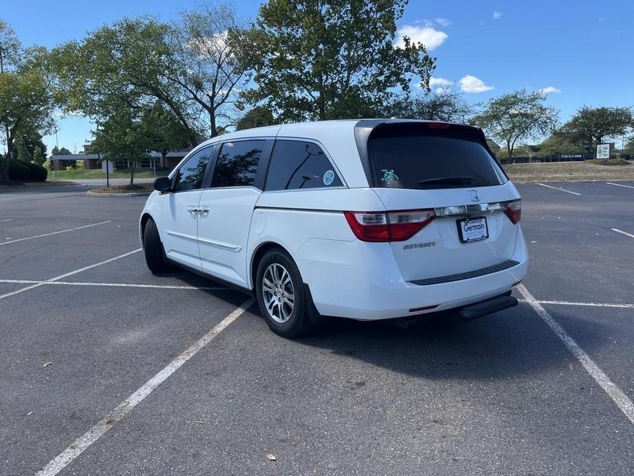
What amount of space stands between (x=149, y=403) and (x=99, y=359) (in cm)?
101

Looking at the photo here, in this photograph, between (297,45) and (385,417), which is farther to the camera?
(297,45)

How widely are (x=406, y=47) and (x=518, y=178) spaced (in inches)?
486

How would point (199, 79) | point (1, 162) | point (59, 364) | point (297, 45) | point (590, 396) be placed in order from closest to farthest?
point (590, 396)
point (59, 364)
point (297, 45)
point (199, 79)
point (1, 162)

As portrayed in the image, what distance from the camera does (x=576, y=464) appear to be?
8.49 ft

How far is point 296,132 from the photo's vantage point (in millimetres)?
4398

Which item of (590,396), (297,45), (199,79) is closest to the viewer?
(590,396)

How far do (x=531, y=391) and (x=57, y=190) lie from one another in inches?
1513

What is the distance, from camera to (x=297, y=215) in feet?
13.2

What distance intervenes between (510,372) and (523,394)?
0.34 metres

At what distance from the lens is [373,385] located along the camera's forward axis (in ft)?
11.6

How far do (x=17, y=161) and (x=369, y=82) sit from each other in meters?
35.3

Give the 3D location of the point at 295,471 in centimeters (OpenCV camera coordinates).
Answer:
(-11, 121, 257)

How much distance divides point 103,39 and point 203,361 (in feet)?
103

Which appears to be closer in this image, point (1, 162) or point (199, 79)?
point (199, 79)

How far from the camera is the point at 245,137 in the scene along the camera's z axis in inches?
199

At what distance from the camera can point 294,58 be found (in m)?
26.6

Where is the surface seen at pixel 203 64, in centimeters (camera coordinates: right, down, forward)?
(-707, -1083, 3095)

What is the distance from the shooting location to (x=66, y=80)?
30500 millimetres

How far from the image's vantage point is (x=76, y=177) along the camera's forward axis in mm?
64750

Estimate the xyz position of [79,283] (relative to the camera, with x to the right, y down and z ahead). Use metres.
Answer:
(-3.18, 0.61, 6.62)

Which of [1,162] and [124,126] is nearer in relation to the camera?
[124,126]

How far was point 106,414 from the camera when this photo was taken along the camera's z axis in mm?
3160
